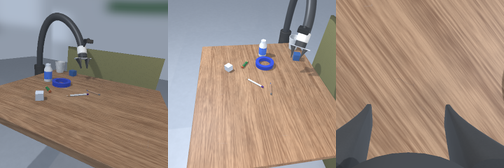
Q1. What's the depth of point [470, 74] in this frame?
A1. 258 millimeters

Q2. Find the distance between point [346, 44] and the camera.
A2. 251 millimeters

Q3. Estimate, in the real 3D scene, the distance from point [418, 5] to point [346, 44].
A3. 81 millimeters

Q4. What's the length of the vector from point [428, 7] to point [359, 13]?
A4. 68 millimeters

